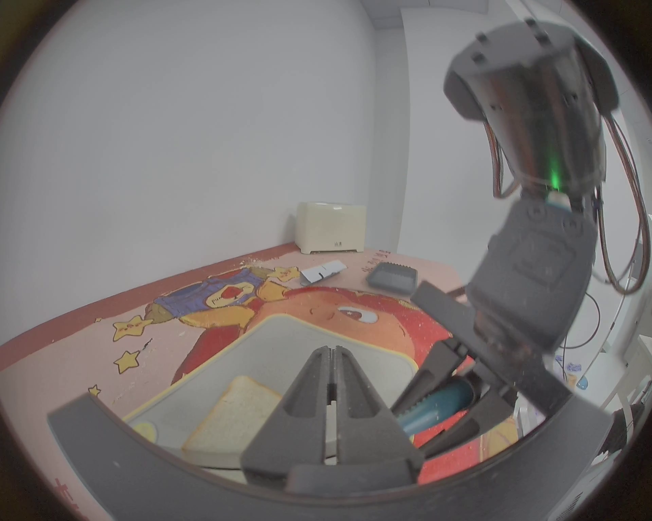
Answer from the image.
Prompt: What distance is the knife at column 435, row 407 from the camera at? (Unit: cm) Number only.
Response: 6.8

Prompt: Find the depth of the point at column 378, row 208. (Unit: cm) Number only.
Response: 141.2

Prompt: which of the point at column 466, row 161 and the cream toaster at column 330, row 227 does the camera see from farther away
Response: point at column 466, row 161

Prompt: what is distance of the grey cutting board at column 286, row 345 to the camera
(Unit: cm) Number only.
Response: 19.1

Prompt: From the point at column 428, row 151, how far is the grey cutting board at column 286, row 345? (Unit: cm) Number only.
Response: 142.5

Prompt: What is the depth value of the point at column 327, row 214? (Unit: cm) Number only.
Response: 54.4

